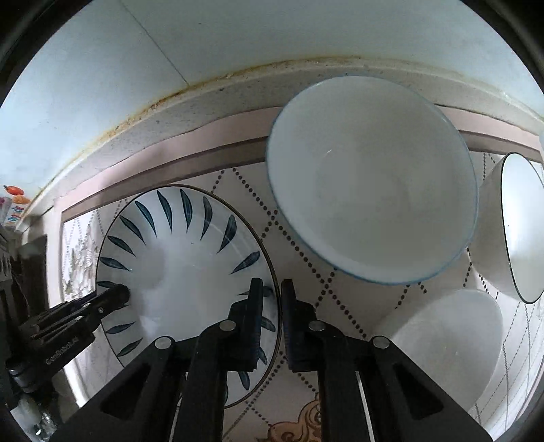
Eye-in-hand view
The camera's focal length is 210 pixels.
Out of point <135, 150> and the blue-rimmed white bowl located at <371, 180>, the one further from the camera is point <135, 150>.
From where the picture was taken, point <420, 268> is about 7 cm away.
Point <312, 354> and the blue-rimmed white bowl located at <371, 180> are 12 cm apart.
